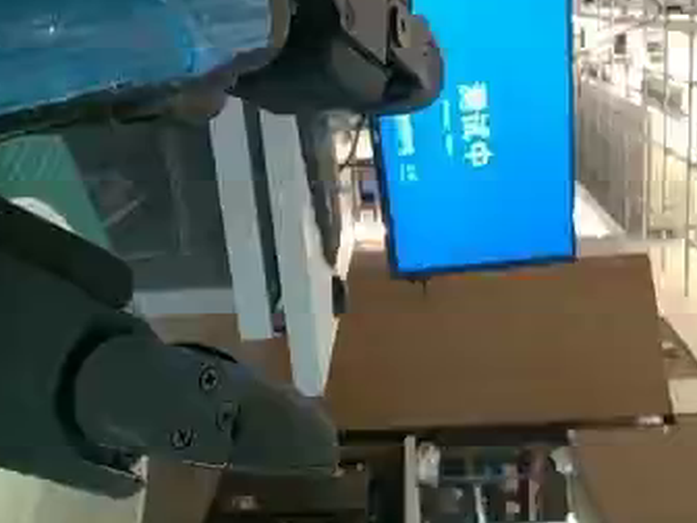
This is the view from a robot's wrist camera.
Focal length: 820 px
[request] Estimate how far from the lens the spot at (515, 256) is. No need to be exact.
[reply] I'd say 148 cm.
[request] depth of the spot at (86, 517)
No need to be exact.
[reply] It's 41 cm away.
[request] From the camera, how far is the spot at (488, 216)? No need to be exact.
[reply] Approximately 145 cm.
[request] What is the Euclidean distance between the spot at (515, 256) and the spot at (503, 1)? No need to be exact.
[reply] Straight line: 44 cm.
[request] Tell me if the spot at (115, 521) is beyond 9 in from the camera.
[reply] yes
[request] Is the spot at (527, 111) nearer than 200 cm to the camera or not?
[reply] yes
